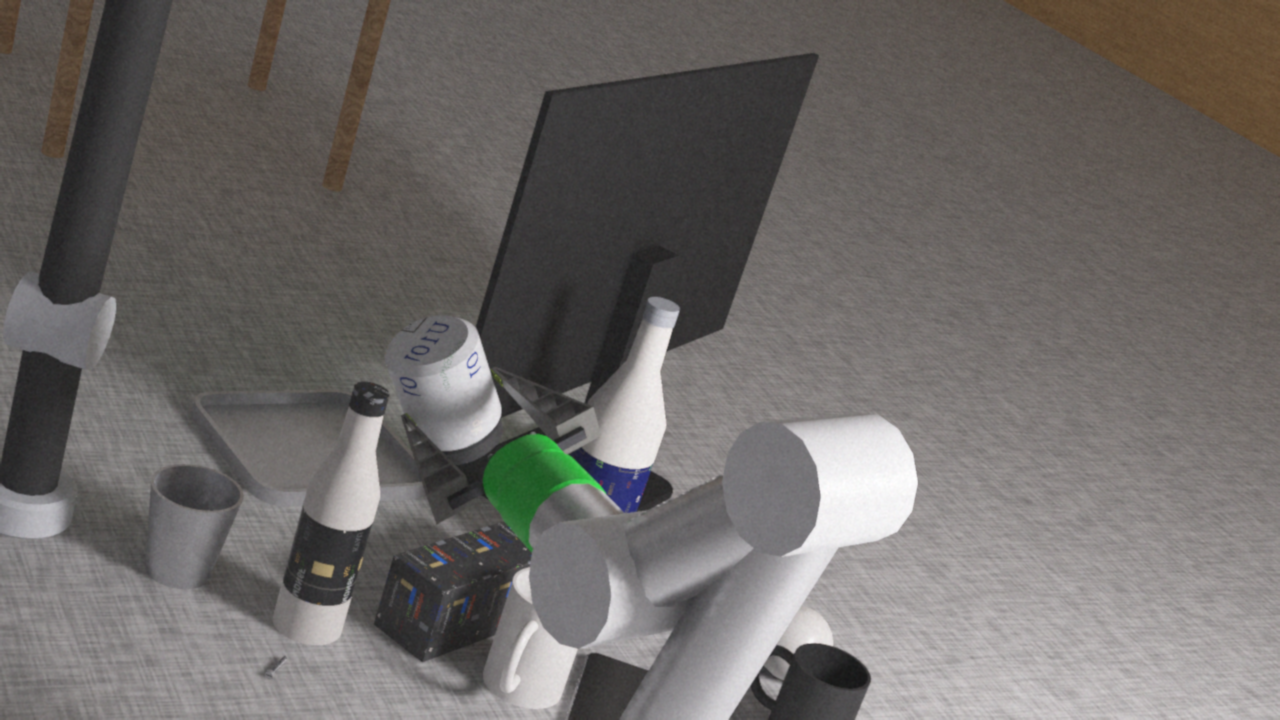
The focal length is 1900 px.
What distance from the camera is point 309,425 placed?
1955mm

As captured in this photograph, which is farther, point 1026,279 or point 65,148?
point 1026,279

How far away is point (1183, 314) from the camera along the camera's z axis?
3.321 meters

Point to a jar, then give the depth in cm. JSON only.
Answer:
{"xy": [446, 386], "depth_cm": 140.0}

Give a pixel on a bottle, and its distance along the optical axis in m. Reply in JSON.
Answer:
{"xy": [334, 527], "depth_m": 1.561}

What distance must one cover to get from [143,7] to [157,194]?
93.9 cm

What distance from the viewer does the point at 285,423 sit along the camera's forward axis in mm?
1943

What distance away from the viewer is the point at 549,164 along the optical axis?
165.7 centimetres

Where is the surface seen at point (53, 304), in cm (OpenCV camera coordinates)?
(-47.9, -4.5, 155.0)

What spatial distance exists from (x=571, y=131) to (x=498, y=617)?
0.437m

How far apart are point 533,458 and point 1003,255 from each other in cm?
214.0

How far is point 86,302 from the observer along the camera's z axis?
155.7 centimetres

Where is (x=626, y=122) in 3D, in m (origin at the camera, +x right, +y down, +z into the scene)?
(-0.012, -0.219, 1.747)

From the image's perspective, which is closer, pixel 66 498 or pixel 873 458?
pixel 873 458

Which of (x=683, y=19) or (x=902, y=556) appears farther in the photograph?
(x=683, y=19)

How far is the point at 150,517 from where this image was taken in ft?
5.267

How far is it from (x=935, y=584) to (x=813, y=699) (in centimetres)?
46.8

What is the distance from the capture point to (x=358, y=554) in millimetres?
1587

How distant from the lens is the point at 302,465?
187.5cm
